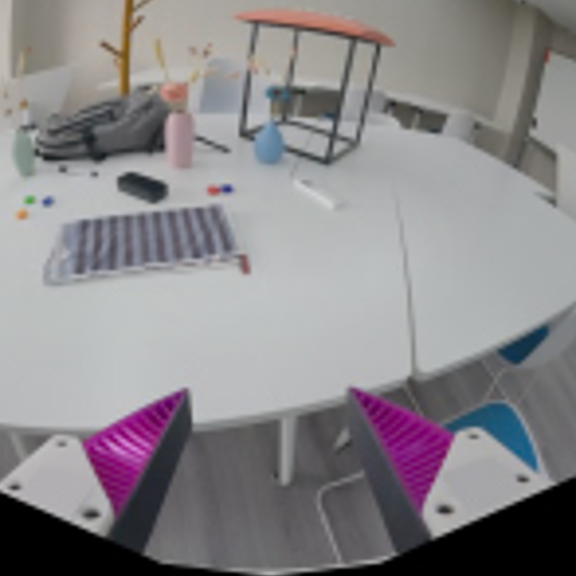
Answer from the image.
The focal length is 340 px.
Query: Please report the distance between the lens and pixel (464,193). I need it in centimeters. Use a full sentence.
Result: Relative to the camera, pixel (464,193) sits at a depth of 106.8 cm.
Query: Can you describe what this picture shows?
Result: A two-fingered gripper faces a white table in a room, with a striped cloth item, small vases, a grey backpack and a few small objects on it.
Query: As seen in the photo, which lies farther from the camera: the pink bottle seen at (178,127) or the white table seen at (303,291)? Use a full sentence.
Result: Of the pink bottle seen at (178,127) and the white table seen at (303,291), the one with the larger depth is the pink bottle.
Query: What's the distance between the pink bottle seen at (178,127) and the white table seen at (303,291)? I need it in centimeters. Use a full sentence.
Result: Measured point to point, the pink bottle seen at (178,127) and the white table seen at (303,291) are 55.6 cm apart.
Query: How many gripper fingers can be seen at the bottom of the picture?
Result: Two fingers
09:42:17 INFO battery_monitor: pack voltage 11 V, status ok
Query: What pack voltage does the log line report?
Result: 11 V
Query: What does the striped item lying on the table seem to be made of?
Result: It seems to be made of fabric.
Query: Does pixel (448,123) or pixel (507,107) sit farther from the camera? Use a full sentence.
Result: Depth comparison of pixel (448,123) and pixel (507,107): the farther is pixel (507,107).
